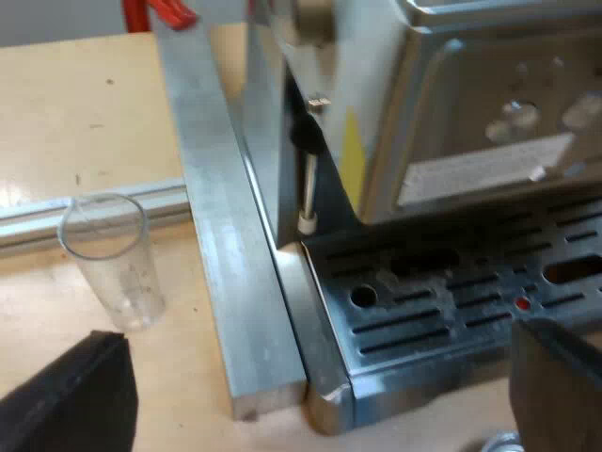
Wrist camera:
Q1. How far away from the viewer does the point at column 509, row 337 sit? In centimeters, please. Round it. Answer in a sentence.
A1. The camera is separated from the point at column 509, row 337 by 40 centimeters.

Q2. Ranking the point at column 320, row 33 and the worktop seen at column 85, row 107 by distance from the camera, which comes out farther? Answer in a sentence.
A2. In terms of distance to the camera, between the point at column 320, row 33 and the worktop seen at column 85, row 107 the larger belongs to the worktop seen at column 85, row 107.

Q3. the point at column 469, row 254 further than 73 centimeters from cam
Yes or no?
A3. no

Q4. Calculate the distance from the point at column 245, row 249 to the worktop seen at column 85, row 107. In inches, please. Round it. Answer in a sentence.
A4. As the crow flies, the point at column 245, row 249 to the worktop seen at column 85, row 107 is 11 inches.

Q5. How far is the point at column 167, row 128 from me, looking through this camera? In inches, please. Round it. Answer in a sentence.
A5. The range from the camera to the point at column 167, row 128 is 23 inches.

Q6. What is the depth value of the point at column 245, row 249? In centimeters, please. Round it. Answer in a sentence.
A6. The camera sees the point at column 245, row 249 at a depth of 44 centimeters.

